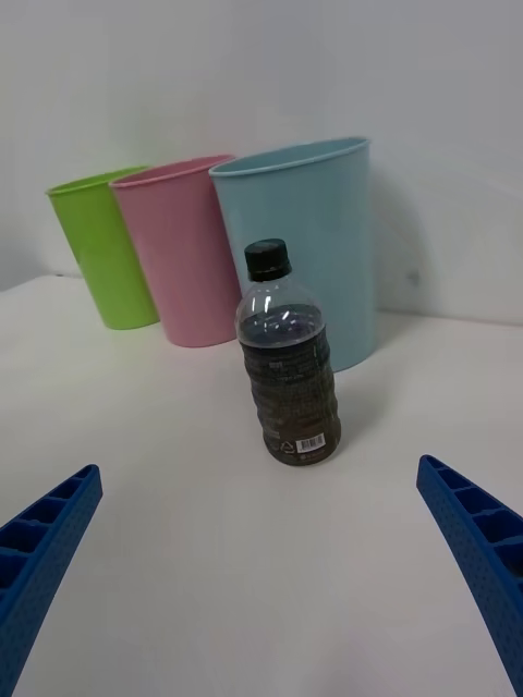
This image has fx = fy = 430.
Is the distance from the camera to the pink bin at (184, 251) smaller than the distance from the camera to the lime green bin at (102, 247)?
yes

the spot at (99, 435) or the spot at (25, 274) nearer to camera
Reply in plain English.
Of the spot at (25, 274) and the spot at (99, 435), the one nearer the lens is the spot at (99, 435).

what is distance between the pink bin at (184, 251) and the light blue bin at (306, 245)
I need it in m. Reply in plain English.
Going straight from the pink bin at (184, 251) to the light blue bin at (306, 245) covers 0.179 m.

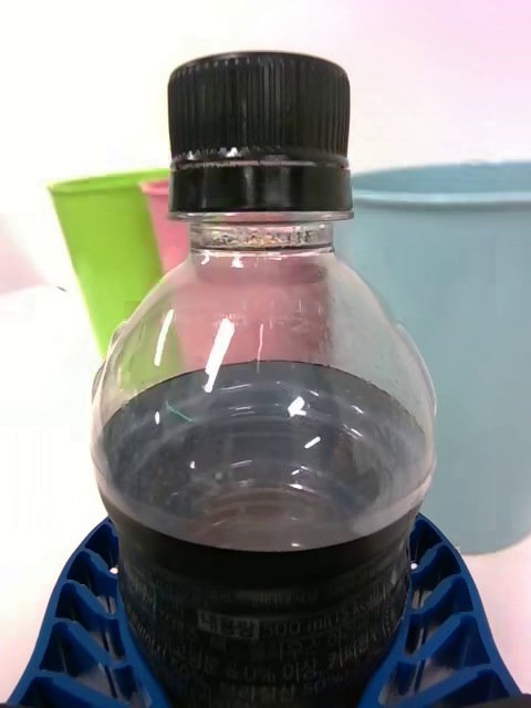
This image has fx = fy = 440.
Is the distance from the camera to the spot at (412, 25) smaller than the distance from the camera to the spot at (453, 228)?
no

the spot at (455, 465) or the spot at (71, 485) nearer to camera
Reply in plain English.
Of the spot at (71, 485) and the spot at (455, 465), the one nearer the lens is the spot at (455, 465).

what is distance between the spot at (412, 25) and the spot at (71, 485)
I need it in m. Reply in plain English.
Going straight from the spot at (412, 25) to the spot at (71, 485) covers 0.463 m.

